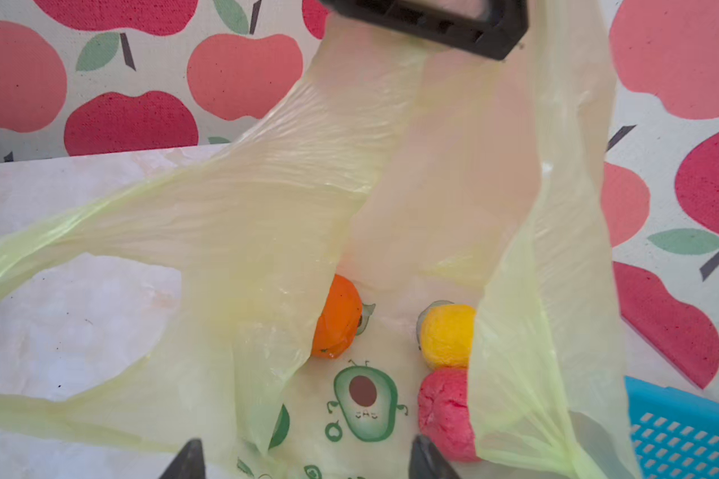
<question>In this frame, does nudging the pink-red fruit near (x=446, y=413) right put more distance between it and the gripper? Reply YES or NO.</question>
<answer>YES</answer>
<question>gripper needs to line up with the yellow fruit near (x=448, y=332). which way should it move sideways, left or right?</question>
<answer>right</answer>
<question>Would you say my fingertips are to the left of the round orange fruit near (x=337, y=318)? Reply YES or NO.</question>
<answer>YES</answer>
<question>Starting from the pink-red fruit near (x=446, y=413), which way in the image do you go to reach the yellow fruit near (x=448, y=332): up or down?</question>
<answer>up</answer>
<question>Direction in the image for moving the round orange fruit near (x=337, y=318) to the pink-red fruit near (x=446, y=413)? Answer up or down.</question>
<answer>down</answer>
